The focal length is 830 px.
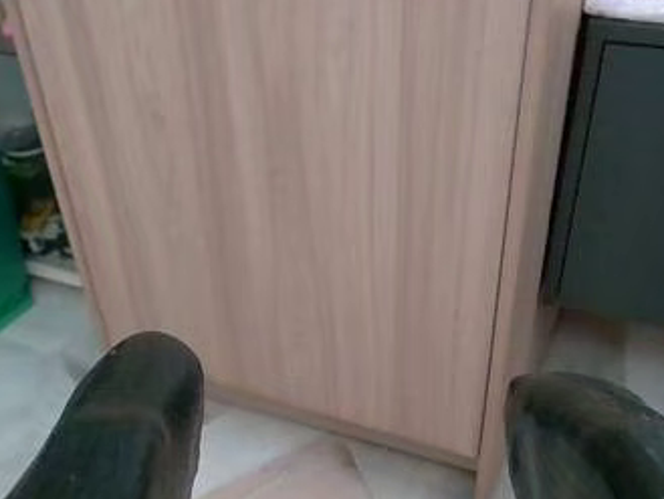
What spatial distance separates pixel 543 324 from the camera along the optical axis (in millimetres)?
1099

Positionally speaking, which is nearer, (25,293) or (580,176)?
(580,176)

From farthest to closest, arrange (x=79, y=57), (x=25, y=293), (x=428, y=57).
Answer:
(x=25, y=293) → (x=79, y=57) → (x=428, y=57)

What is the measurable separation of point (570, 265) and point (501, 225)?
0.713 feet

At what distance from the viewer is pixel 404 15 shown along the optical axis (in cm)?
71.2

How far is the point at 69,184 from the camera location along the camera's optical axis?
993mm

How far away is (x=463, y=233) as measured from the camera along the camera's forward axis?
807 millimetres

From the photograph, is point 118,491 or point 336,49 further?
point 336,49

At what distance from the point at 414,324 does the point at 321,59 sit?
29.7 centimetres

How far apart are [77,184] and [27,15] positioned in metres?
0.201

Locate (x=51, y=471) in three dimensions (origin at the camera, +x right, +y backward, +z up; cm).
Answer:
(-2.3, -6.6, -1.9)

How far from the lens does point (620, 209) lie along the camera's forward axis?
90.5 cm

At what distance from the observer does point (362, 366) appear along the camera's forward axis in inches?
37.67

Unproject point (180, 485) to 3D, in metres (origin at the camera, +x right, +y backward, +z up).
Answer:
(-0.016, -0.086, -0.025)

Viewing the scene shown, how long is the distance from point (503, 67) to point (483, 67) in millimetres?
17

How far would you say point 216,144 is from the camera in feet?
2.851

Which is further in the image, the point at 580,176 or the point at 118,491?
the point at 580,176

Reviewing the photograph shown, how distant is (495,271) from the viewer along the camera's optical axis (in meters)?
0.816

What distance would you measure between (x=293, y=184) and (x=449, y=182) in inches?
6.54

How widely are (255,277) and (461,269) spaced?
250mm

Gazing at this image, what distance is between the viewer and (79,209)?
1.007 meters

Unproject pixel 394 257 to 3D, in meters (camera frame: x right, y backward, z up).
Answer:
(0.064, -0.855, -0.010)

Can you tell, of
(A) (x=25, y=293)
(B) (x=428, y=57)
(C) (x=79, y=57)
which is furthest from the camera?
(A) (x=25, y=293)
